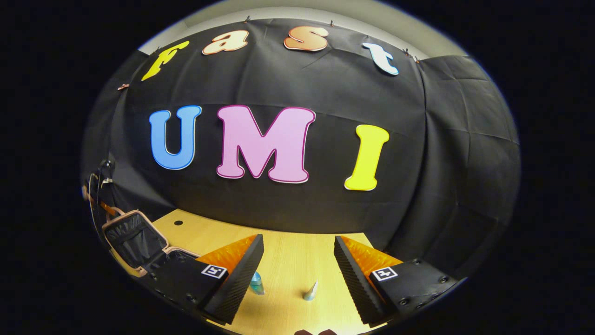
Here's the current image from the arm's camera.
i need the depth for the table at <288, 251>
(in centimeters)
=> 52.4
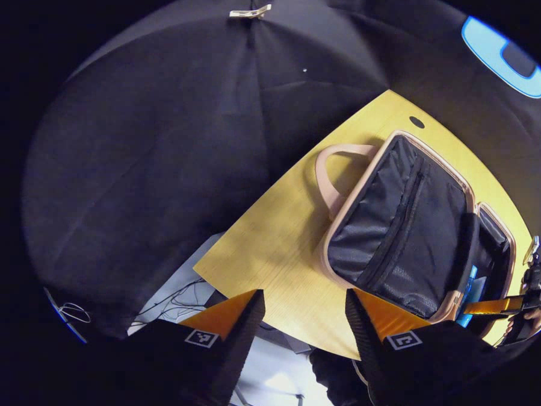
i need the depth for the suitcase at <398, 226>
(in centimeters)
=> 22.0
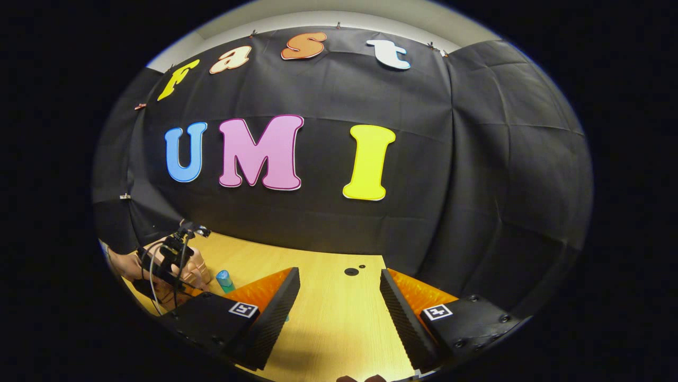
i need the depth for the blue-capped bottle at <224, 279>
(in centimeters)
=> 27.9
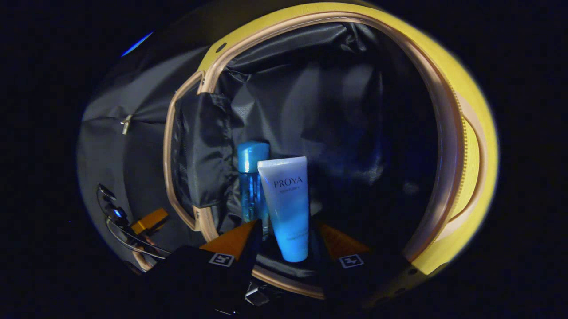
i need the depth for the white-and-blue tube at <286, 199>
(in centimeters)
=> 12.5
